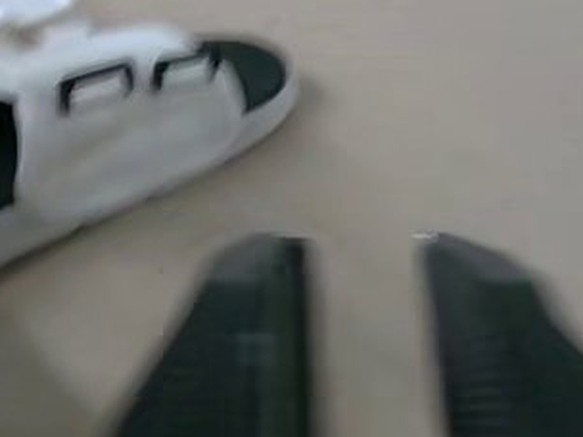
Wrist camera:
> Figure out whether point <453, 267> or point <71, 29> is nearer the camera.
Pretty sure it's point <453, 267>.
> Could you check if point <43, 23> is closer to the camera than 210 mm?
no
> Camera distance of point <428, 148>, in millimetres?
Depth: 346 mm.
> Estimate the real-world distance between point <428, 148> and point <71, 29>. I need it in millimetres.
Roughly 180 mm in a straight line.
> Point <148, 183> — depth, in millimetres?
I'd say 323 mm.
